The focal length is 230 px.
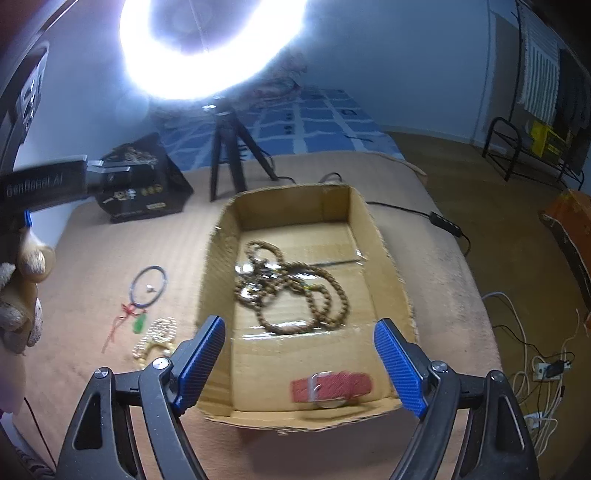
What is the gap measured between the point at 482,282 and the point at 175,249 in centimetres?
87.3

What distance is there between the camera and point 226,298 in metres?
0.24

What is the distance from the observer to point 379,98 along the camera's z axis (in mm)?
1214

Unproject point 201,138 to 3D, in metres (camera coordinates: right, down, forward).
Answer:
(-0.343, -0.422, 0.683)

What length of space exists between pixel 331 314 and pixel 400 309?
3.06 inches

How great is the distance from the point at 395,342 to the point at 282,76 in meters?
1.05

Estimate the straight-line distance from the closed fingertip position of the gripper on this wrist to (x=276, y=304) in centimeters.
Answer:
12.3

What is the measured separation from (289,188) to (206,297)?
170 mm

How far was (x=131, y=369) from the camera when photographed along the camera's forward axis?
0.20 meters

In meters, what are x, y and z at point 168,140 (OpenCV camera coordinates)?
(-0.549, -0.494, 0.760)

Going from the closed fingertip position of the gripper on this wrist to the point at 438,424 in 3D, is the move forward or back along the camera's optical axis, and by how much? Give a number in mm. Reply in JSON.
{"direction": "back", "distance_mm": 84}

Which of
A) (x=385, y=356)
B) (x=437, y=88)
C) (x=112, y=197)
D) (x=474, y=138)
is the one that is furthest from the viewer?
(x=474, y=138)

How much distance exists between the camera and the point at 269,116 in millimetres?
763

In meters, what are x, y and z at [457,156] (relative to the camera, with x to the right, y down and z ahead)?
(1.089, -0.682, 1.160)

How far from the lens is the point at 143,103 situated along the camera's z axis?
2.384 feet

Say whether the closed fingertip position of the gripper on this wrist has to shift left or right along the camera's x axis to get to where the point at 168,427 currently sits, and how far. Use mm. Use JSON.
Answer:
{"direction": "left", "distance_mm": 39}

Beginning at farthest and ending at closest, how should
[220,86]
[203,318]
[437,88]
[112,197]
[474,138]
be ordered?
[474,138] > [437,88] > [112,197] > [220,86] > [203,318]

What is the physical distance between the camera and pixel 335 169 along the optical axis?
1.394 feet

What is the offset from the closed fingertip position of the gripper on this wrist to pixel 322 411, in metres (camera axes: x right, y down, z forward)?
(0.021, 0.099, 0.034)

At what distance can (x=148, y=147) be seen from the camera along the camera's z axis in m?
0.30

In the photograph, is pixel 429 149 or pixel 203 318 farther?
pixel 429 149

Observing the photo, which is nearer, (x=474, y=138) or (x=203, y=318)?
(x=203, y=318)

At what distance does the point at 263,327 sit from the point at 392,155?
0.49 meters

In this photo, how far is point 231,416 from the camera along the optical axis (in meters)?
0.16

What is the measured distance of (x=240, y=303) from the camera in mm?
252

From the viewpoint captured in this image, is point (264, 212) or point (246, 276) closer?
point (246, 276)

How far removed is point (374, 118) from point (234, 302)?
1633 mm
